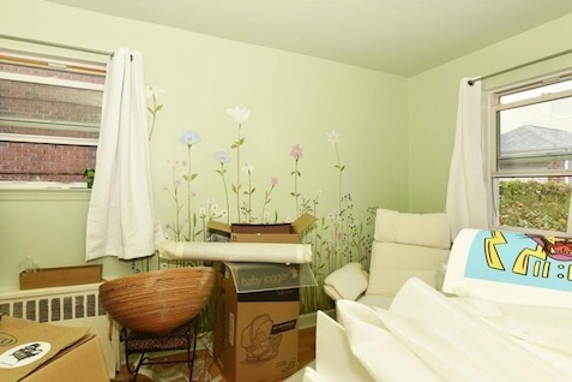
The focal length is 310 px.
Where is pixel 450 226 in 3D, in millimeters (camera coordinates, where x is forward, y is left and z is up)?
(2583, -1340, -289)

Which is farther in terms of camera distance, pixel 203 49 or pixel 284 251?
pixel 203 49

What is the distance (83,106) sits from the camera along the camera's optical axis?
2159mm

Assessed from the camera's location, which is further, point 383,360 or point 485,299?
point 485,299

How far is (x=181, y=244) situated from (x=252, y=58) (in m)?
1.60

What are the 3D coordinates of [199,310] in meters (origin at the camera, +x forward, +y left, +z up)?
(1.64, 0.45, -0.63)

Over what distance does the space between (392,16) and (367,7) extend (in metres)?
0.22

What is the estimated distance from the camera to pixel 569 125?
7.51 feet

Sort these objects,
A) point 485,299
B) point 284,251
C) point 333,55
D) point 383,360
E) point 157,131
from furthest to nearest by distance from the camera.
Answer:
point 333,55 → point 157,131 → point 284,251 → point 485,299 → point 383,360

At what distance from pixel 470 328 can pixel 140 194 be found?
1.94 meters

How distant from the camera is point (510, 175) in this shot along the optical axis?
103 inches

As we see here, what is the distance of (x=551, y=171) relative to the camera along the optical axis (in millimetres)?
2338

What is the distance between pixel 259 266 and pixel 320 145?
53.5 inches

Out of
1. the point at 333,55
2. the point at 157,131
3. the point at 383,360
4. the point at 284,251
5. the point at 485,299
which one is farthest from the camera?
the point at 333,55

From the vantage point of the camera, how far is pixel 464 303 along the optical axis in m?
0.83

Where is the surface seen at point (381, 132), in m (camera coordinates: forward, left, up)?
(3.17, -0.96, 0.59)

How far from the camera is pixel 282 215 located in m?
2.68

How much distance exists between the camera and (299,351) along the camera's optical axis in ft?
7.63

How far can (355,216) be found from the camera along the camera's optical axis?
9.89 feet

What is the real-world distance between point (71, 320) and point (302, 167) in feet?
6.37

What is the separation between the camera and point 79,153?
7.01 feet

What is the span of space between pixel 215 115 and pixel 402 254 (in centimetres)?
184
